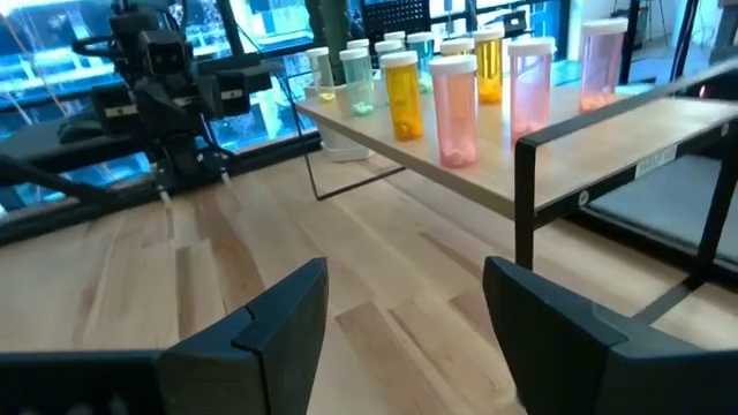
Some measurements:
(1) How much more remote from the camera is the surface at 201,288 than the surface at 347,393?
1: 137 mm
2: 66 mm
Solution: 1
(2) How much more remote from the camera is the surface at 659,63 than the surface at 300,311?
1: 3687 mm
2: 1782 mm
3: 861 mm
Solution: 1
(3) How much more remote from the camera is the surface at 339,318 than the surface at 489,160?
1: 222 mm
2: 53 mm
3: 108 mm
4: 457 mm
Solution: 3
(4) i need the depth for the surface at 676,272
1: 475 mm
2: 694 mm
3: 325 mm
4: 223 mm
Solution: 3
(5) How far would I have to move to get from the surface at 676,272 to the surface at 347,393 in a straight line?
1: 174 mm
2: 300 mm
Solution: 2
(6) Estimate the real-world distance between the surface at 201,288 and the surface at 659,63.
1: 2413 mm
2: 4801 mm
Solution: 2
